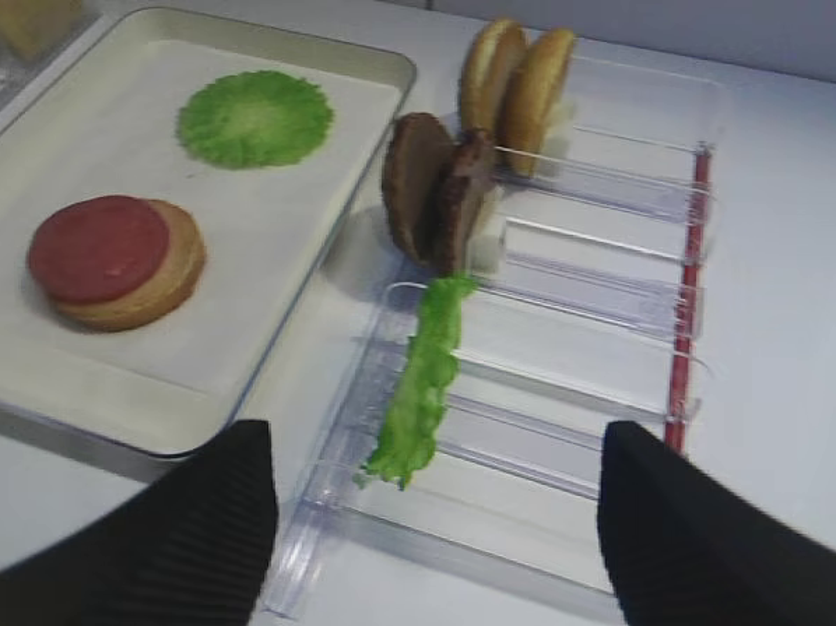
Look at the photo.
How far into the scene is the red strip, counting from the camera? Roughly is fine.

40 cm

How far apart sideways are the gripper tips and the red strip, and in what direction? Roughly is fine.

14 cm to the right

